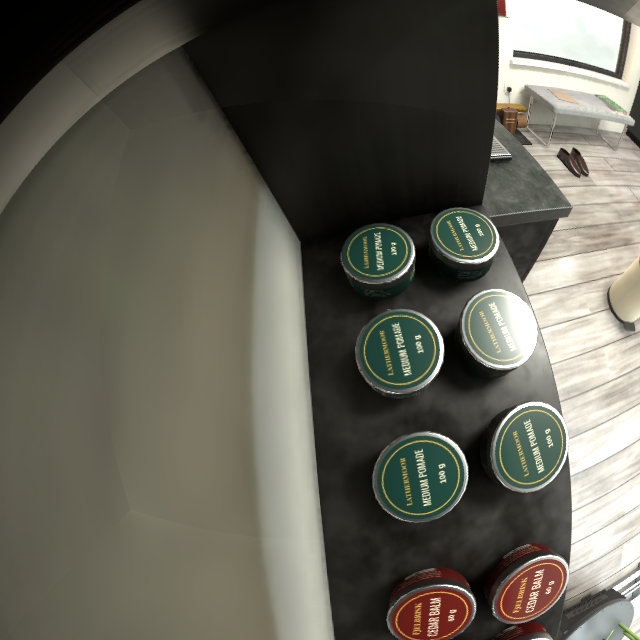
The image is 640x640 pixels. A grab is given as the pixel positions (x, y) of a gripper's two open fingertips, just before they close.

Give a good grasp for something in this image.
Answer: [[421, 240], [500, 262]]

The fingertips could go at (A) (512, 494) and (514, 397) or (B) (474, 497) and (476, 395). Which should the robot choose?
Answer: A

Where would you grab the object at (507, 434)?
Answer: [[507, 497], [524, 395]]

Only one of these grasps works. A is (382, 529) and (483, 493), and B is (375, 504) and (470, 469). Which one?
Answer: B

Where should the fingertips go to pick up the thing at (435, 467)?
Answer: [[369, 491], [468, 451]]

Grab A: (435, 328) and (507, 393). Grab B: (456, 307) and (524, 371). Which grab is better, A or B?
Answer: B

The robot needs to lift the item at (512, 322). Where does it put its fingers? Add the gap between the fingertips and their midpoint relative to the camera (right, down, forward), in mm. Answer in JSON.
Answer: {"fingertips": [[455, 307], [525, 370]], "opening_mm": 90, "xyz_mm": [156, 17, 222]}

